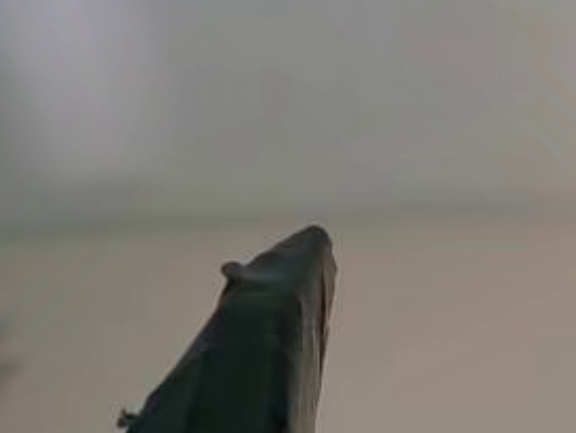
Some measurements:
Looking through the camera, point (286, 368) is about 3 inches away.
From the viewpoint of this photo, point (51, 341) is 33 inches away.
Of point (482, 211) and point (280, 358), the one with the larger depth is point (482, 211).
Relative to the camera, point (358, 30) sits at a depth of 33 inches.
